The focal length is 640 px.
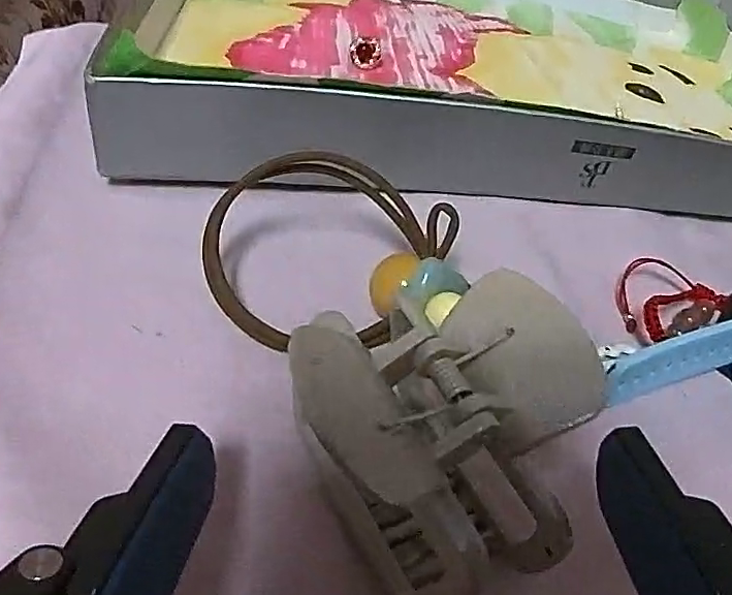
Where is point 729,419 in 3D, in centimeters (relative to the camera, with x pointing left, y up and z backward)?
(-10.3, -3.6, -15.8)

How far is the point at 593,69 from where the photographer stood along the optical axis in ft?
1.021

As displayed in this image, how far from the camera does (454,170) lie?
199 mm

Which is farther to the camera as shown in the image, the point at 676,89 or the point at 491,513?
the point at 676,89

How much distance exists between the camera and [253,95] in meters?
0.173

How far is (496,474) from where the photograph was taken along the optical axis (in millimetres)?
106

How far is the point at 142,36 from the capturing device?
233 millimetres

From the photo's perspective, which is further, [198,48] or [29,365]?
[198,48]

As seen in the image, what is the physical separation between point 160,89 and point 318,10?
174 millimetres

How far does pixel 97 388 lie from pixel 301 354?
0.058 meters

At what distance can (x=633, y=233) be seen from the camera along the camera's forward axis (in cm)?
21.2

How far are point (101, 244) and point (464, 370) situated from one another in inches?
4.61

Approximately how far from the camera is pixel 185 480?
0.330 ft

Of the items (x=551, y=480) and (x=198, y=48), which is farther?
(x=198, y=48)

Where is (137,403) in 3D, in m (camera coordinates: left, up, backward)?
(0.053, -0.025, -0.140)

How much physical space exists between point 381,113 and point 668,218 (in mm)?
121

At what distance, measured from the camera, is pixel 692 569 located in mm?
72

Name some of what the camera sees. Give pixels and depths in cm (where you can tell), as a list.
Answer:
- silver box (478, 160): 19.6 cm
- small red ring (364, 54)
